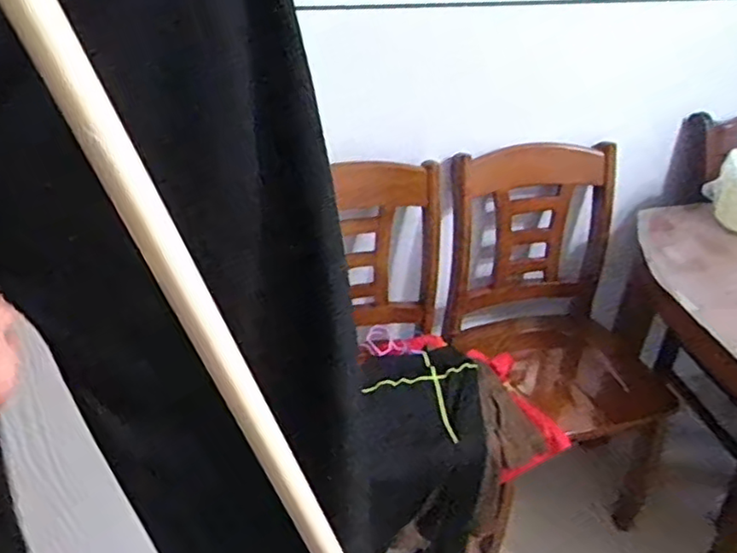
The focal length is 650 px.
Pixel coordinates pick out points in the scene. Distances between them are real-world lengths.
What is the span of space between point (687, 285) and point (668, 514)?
2.158 feet

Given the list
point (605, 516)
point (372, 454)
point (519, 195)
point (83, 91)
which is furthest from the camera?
point (605, 516)

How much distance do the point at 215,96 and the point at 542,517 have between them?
5.209 ft

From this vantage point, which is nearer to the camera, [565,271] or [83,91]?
[83,91]

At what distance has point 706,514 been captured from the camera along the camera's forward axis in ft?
5.019

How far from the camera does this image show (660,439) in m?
1.499

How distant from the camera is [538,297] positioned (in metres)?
1.658

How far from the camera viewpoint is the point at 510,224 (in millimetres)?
1533

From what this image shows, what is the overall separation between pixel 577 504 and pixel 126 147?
1.657 m

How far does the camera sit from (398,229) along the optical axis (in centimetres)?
147.0

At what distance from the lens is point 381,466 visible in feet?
4.383

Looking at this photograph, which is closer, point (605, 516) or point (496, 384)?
point (496, 384)

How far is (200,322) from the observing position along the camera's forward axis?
0.318 metres

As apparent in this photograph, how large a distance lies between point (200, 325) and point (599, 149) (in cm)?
128.2

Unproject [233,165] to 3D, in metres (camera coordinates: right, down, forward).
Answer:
(-0.087, -0.072, 0.417)

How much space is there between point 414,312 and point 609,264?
1.568 ft

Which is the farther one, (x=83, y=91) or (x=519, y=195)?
(x=519, y=195)

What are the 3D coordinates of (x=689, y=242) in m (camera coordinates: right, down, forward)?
(0.651, -0.068, 1.327)

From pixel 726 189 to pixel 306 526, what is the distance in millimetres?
1243

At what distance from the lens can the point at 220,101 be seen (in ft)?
1.293

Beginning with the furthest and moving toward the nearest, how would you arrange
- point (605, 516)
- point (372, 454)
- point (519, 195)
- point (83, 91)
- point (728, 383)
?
point (605, 516), point (519, 195), point (372, 454), point (728, 383), point (83, 91)

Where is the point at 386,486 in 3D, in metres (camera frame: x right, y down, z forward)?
(0.038, 0.440, 1.364)

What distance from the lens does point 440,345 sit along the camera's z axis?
1.505 m
